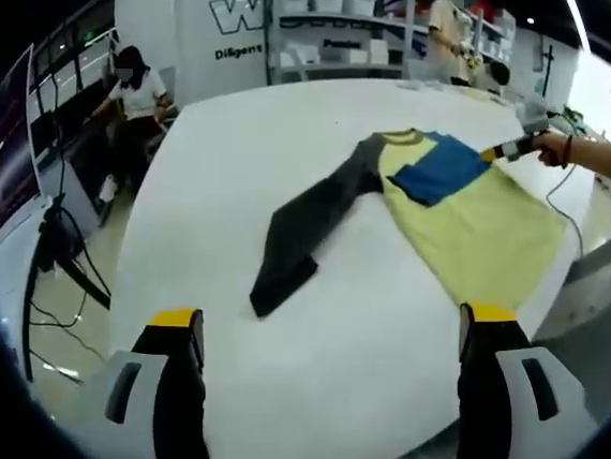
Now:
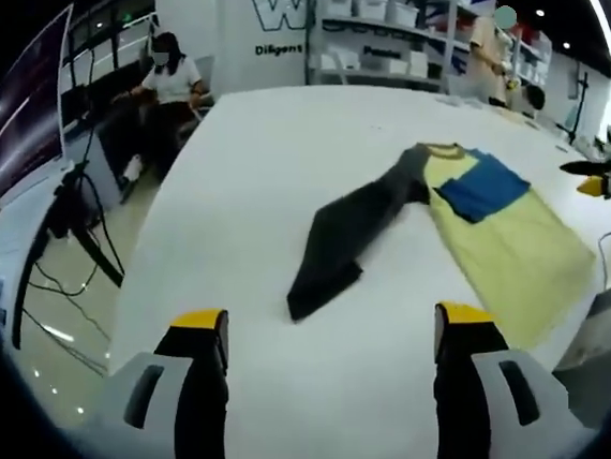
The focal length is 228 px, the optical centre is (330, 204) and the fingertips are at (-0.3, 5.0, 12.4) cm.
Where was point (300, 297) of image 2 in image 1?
[261, 294]
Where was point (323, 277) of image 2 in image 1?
[281, 274]
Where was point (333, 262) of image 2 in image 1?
[286, 261]
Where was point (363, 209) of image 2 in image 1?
[317, 206]
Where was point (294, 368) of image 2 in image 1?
[263, 361]
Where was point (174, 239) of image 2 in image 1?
[149, 254]
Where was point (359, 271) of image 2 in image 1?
[315, 266]
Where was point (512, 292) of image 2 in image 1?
[474, 269]
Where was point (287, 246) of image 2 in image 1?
[249, 248]
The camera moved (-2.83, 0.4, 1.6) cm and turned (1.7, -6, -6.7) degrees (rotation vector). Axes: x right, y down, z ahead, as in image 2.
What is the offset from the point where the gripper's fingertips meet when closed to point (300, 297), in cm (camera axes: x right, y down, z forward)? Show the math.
Same point in image 1: (261, 294)
Lens distortion: too large to triangulate
Depth: about 18.5 cm
Right of the camera: about -2.6 cm
Down from the camera: about 8.0 cm
From the fingertips = (right, down, depth) - fingertips = (-2.6, 8.0, 18.5) - (-0.3, 5.0, 12.4) = (-2.3, 3.0, 6.1) cm
Would the fingertips close on that exact spot? no
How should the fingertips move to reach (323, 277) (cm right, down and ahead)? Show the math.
Same point in image 1: (281, 274)
Lens distortion: too large to triangulate
Depth: about 20.0 cm
Right of the camera: about -0.7 cm
Down from the camera: about 6.6 cm
From the fingertips = (right, down, depth) - fingertips = (-0.7, 6.6, 20.0) - (-0.3, 5.0, 12.4) = (-0.4, 1.6, 7.6) cm
Would the fingertips close on that exact spot? no
